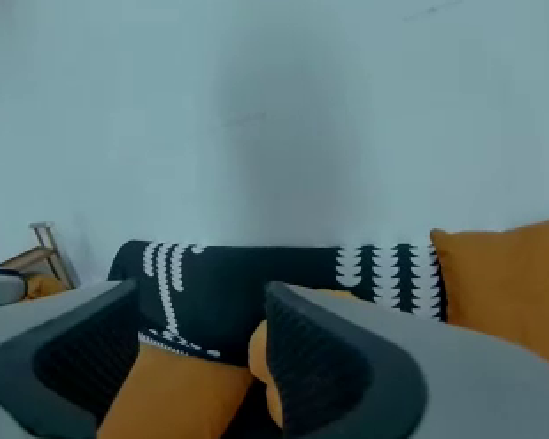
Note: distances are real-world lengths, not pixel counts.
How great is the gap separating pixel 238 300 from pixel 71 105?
0.862 meters

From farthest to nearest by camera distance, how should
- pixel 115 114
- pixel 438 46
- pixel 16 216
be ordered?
pixel 16 216
pixel 115 114
pixel 438 46

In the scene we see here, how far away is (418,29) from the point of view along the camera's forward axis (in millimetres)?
330

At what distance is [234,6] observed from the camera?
1.312ft

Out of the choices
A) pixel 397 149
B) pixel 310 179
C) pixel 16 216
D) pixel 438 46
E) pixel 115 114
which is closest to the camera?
pixel 438 46

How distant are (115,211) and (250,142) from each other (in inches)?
23.79

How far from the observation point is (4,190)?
895 millimetres

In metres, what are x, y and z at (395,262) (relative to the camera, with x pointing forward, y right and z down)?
(0.469, 0.207, 0.077)

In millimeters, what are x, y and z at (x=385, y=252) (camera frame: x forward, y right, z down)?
(486, 195, 61)

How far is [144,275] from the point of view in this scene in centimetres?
77.9

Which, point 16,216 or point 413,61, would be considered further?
point 16,216

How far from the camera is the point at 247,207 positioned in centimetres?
59.5

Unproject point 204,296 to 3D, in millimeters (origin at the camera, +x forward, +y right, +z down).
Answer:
(676, -171, 201)

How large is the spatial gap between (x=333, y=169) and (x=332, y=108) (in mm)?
106

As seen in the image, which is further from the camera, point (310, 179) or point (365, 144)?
point (310, 179)

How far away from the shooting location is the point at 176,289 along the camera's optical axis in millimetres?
720

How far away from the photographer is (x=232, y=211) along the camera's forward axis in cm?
61.5

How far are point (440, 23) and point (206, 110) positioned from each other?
45.6 cm

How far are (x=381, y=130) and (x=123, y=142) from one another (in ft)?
2.205

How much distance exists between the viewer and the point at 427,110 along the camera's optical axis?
38.4 centimetres

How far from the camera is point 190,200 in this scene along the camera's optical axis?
0.656 m

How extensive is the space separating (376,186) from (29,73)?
1.432m

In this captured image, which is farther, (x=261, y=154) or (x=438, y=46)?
(x=261, y=154)
